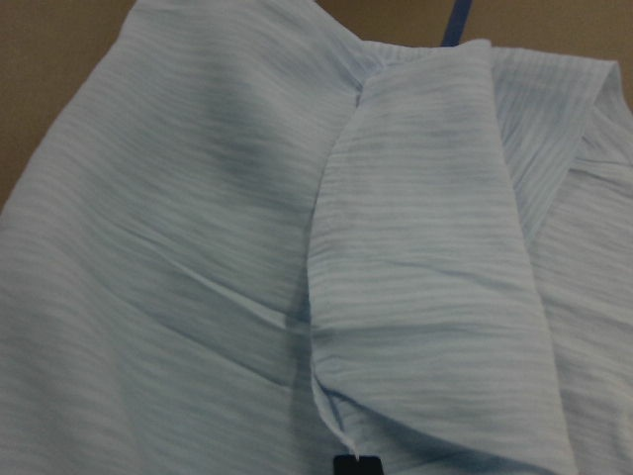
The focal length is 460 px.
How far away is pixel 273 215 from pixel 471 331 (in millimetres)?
96

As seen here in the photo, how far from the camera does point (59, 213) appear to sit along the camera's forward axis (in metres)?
0.194

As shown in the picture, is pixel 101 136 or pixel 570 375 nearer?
pixel 570 375

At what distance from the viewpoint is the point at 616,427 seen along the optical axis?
0.598ft

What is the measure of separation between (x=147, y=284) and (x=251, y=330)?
0.163ft

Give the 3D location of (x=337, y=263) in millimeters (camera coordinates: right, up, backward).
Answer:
(8, -11, -189)

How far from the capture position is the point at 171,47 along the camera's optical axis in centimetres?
23.5

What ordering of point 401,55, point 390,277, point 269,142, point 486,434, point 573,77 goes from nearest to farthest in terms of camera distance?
point 486,434
point 390,277
point 269,142
point 573,77
point 401,55

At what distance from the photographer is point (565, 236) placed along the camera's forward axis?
0.712ft

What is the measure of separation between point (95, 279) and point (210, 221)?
0.178ft

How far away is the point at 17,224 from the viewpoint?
0.622ft

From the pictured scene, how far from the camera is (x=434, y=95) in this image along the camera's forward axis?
0.217m

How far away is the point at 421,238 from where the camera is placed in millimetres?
193

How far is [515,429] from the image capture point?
16.0cm

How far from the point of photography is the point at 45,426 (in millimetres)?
165

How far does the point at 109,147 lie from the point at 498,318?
0.613 ft

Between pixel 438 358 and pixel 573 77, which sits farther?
pixel 573 77

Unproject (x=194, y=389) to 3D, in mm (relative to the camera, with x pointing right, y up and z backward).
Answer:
(-49, -60, -180)

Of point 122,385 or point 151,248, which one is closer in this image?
point 122,385

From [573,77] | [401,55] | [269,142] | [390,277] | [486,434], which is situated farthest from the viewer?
[401,55]

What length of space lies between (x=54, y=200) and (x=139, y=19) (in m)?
0.114

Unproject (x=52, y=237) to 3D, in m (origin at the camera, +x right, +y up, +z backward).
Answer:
(-0.110, -0.001, -0.189)

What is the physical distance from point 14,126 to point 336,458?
8.73 inches
